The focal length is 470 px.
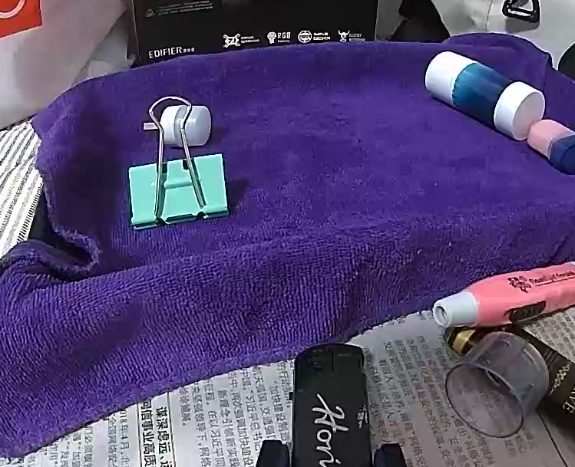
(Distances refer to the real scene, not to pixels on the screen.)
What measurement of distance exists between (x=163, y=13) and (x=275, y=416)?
35.3 centimetres

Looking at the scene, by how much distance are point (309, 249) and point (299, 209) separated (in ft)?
0.23

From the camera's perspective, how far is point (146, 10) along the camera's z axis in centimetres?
35.8

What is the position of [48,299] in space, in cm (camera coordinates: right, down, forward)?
(-6.7, 1.5, 11.9)

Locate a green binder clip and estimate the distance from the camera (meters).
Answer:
[176, 191], 0.198 meters

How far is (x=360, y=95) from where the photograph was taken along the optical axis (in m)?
0.31

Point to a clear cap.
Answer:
(495, 386)

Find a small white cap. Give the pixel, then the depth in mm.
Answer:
(188,123), 243 mm

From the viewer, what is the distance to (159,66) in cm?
28.2

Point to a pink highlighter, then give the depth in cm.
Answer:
(518, 298), 13.9 cm

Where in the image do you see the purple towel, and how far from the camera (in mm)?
(338, 206), 204 mm

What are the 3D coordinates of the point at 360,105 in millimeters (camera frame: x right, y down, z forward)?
(45, -84, 296)

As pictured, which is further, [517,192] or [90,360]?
[517,192]

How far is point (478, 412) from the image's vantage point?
0.13 metres

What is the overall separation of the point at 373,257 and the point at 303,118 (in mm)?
161

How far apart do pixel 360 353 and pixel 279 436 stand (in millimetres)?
35

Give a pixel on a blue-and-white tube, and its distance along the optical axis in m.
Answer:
(484, 93), 0.265 m

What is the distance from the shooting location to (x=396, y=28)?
48.1 cm

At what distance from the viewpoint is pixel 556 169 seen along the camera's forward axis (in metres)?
0.24

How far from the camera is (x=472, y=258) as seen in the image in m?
0.15

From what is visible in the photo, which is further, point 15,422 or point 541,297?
point 541,297

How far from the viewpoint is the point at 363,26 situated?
0.40 metres

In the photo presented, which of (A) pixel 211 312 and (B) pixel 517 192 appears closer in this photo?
(A) pixel 211 312
